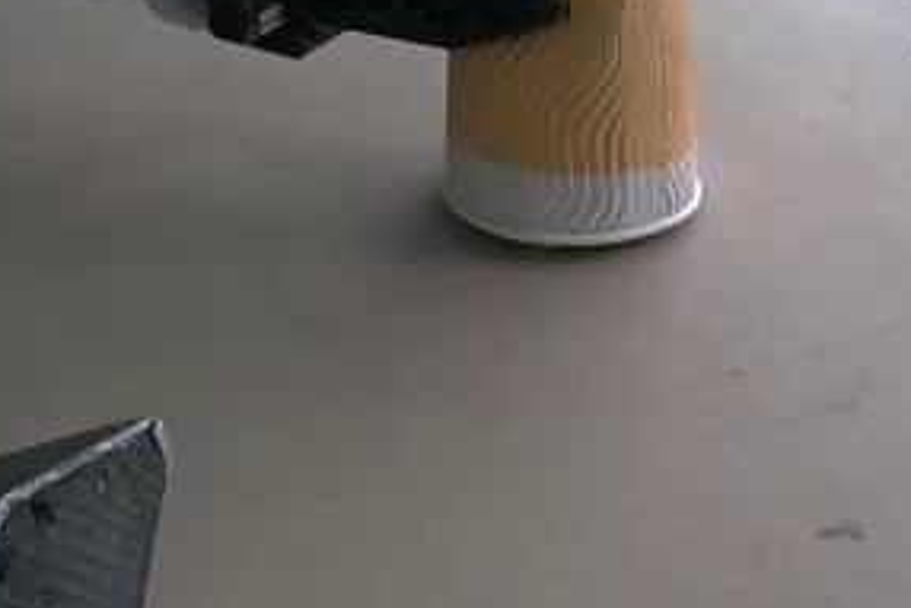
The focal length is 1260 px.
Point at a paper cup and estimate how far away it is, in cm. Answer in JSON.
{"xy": [571, 116], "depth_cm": 32.3}
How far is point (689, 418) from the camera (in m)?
0.274
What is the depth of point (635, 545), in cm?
24.6
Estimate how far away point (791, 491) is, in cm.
25.5
